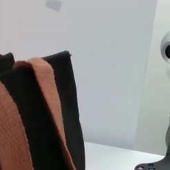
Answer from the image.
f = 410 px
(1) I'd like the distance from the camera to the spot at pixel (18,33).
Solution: 36.8 inches from the camera.
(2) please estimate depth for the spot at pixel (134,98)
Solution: The camera is 36.6 inches from the spot at pixel (134,98).
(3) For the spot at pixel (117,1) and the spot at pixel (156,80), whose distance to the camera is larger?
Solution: The spot at pixel (156,80).
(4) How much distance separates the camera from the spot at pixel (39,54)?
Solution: Close to 36.8 inches.
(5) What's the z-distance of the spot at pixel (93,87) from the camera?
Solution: 36.8 inches from the camera.
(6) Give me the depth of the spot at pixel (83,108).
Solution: Close to 37.1 inches.
